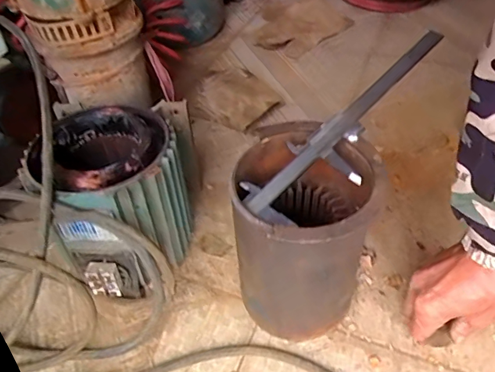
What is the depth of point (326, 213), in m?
0.377
